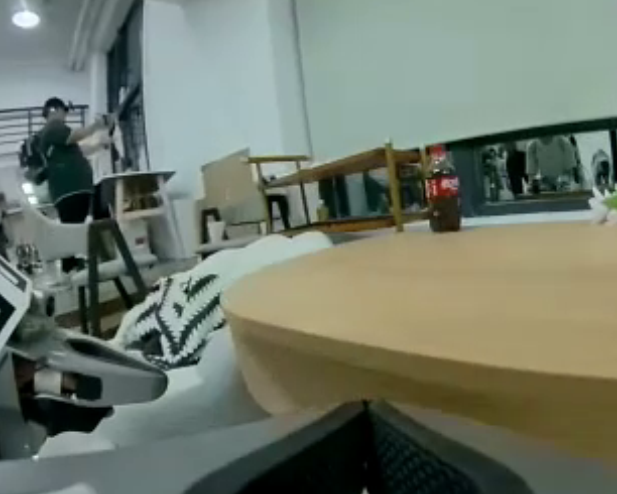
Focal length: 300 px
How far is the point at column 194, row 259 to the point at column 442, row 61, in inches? Somewhere around 86.1 in.
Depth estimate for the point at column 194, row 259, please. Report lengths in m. Roughly 2.468 m from the viewpoint.
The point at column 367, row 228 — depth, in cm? Roughly 90.3 cm from the viewpoint.
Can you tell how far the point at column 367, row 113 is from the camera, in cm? Roughly 145.0 cm from the viewpoint.
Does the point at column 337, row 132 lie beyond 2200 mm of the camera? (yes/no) No
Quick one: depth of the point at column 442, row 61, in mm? It's 1119 mm away.
